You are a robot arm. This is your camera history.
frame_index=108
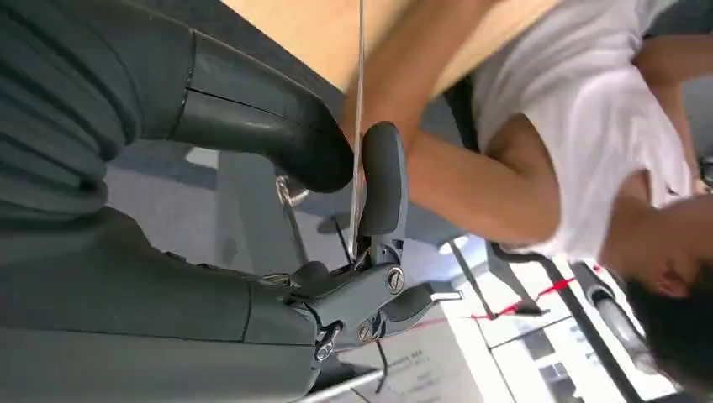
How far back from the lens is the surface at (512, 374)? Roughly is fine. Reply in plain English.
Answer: From the viewpoint of this photo, the surface at (512, 374) is 4.5 m away.
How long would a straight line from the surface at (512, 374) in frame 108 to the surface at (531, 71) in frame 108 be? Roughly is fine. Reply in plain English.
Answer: The straight-line distance between the surface at (512, 374) in frame 108 and the surface at (531, 71) in frame 108 is 4.9 m.
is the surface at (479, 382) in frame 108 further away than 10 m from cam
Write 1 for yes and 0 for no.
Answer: 0
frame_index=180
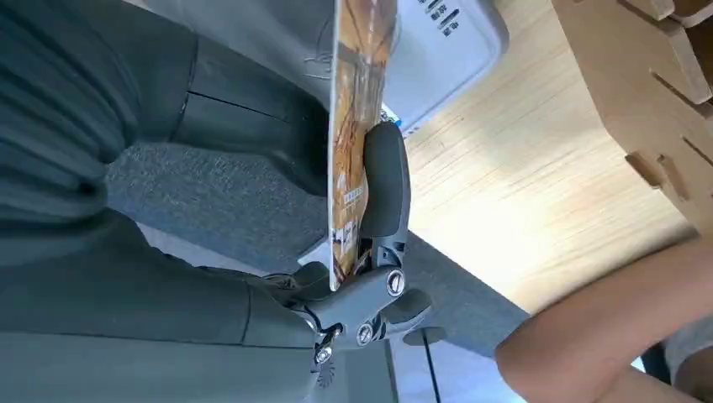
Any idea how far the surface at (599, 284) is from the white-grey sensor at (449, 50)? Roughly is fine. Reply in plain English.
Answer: The real-world distance between the surface at (599, 284) and the white-grey sensor at (449, 50) is approximately 0.3 m.
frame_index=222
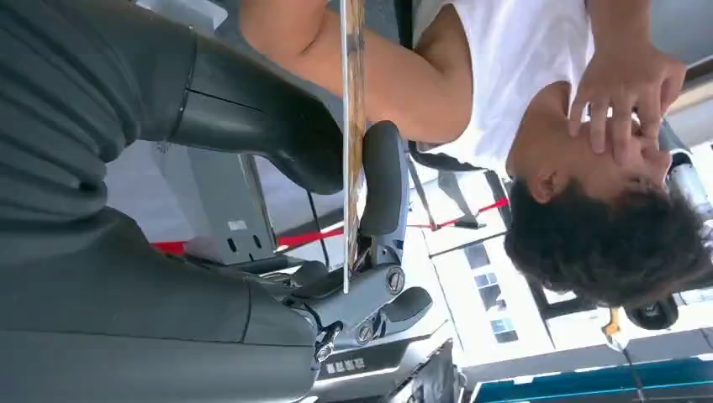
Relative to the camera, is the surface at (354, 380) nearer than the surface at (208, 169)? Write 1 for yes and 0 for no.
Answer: 0
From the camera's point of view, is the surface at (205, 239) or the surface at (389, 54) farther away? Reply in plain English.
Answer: Of the surface at (389, 54) and the surface at (205, 239), the more remote from the camera is the surface at (205, 239).
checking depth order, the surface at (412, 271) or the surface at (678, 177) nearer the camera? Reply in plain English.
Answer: Of the surface at (412, 271) and the surface at (678, 177), the camera is closer to the surface at (678, 177).
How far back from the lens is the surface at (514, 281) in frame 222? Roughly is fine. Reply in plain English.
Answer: The camera sees the surface at (514, 281) in frame 222 at a depth of 4.7 m.
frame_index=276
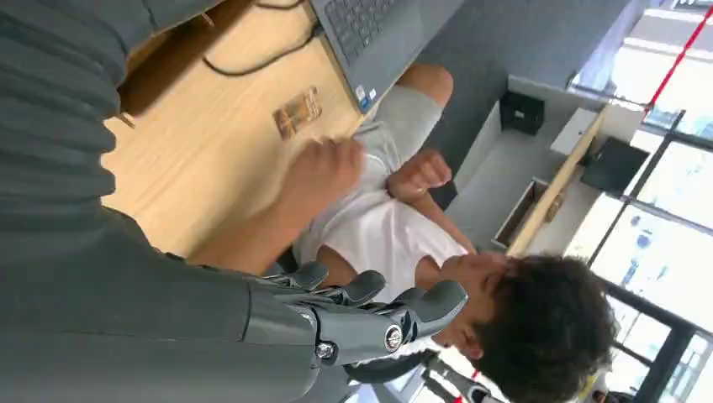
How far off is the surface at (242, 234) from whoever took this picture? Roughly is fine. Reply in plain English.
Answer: Relative to the camera, the surface at (242, 234) sits at a depth of 0.5 m.
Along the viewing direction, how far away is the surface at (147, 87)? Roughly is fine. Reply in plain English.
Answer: Seen from the camera, the surface at (147, 87) lies at a depth of 0.3 m.
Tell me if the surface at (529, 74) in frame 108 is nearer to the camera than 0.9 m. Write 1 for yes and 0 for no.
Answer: 1
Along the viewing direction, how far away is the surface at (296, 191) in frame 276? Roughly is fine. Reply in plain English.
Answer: The distance between the lens and the surface at (296, 191) in frame 276 is 0.5 m.
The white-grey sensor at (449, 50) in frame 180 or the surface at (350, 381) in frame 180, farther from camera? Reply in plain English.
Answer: Comparing the white-grey sensor at (449, 50) in frame 180 with the surface at (350, 381) in frame 180, the object at greater depth is the surface at (350, 381) in frame 180.
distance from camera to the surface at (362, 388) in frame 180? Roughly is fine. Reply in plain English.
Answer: Along the camera's viewing axis, the surface at (362, 388) in frame 180 is 1.1 m out.
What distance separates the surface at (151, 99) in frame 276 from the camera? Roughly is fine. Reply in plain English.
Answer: Looking through the camera, the surface at (151, 99) in frame 276 is about 0.3 m away.
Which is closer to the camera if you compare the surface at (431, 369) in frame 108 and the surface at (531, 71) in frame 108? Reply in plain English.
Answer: In the comparison between the surface at (431, 369) in frame 108 and the surface at (531, 71) in frame 108, the closer to the camera is the surface at (531, 71) in frame 108.
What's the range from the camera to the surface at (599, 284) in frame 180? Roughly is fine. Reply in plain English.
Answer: The distance between the lens and the surface at (599, 284) in frame 180 is 0.3 m.
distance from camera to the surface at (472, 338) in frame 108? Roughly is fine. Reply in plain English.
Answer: The distance from the camera to the surface at (472, 338) in frame 108 is 4.8 m.
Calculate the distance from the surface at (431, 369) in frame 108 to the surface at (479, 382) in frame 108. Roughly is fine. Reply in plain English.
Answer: Taking depth into account, the surface at (431, 369) in frame 108 and the surface at (479, 382) in frame 108 are 0.6 m apart.
